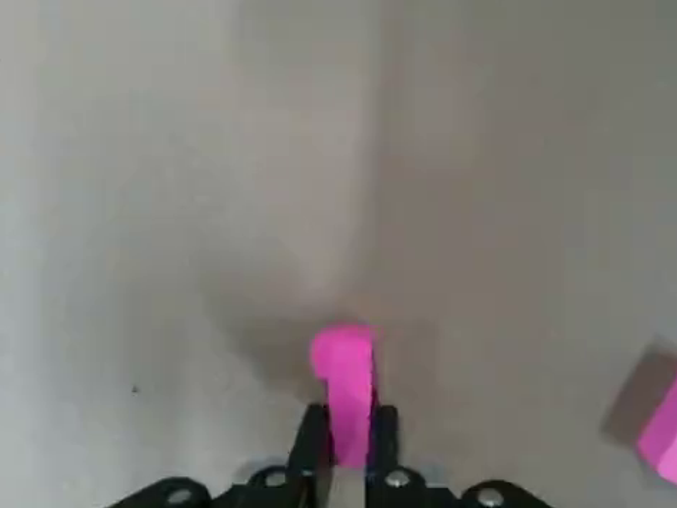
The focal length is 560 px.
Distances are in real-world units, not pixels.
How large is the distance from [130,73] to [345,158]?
0.06m

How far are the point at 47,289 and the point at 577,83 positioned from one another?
155 millimetres

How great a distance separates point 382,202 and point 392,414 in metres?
0.06

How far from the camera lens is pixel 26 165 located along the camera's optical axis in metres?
0.15

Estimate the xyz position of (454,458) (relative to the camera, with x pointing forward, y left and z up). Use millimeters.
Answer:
(164, -35, -61)

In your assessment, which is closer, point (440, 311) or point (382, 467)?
point (382, 467)

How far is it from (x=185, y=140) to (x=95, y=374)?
72 millimetres

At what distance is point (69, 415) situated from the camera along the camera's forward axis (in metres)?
0.17

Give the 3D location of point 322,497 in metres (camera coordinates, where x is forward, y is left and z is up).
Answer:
(0.129, 0.003, -0.057)

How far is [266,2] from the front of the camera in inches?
5.61

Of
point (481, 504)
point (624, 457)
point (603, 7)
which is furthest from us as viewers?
point (624, 457)

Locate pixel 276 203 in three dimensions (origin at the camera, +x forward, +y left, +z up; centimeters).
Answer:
(15.2, 1.6, 1.4)

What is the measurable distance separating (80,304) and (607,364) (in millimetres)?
151

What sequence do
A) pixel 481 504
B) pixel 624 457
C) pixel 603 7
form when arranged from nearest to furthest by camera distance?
pixel 481 504
pixel 603 7
pixel 624 457

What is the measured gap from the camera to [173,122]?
0.15 m

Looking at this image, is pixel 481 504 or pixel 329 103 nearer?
pixel 481 504

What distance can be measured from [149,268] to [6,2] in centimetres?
7.5

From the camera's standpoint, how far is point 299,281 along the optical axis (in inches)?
6.13

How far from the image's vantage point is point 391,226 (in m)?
0.15

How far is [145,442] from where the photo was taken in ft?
0.55

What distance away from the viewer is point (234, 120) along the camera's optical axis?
0.15 meters

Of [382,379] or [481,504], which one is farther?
[382,379]

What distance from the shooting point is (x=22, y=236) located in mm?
157
